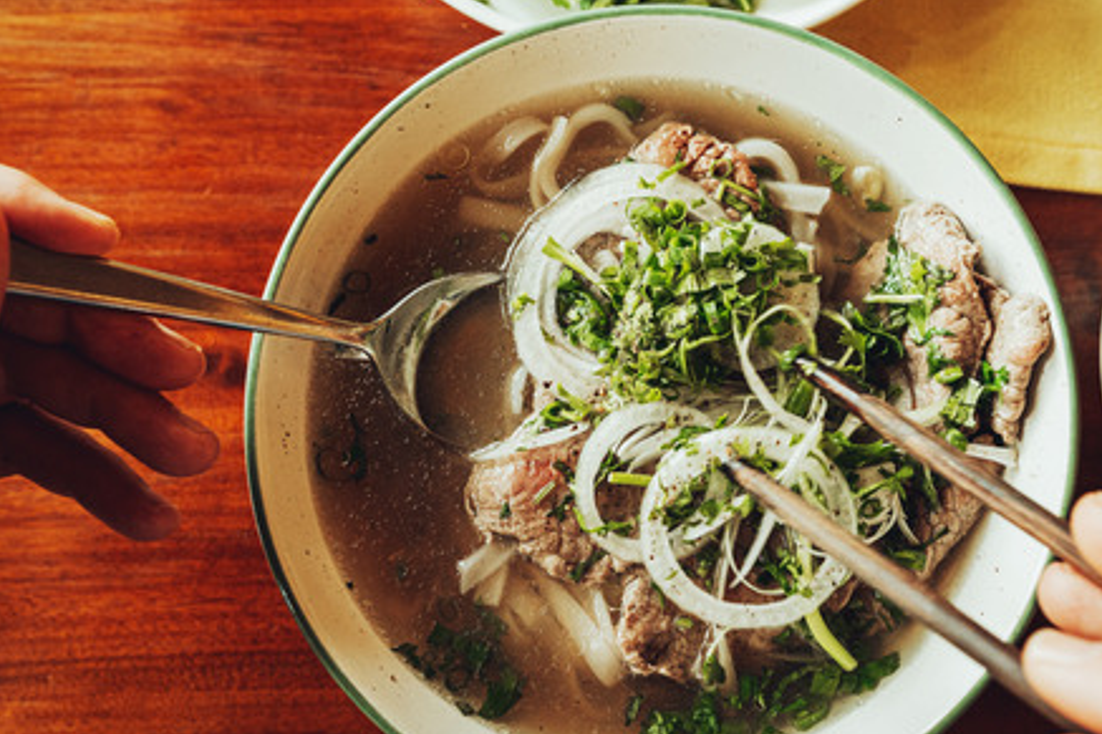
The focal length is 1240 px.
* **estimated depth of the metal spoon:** 10 inches
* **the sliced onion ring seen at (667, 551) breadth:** 2 inches
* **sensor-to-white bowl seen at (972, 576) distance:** 12 inches
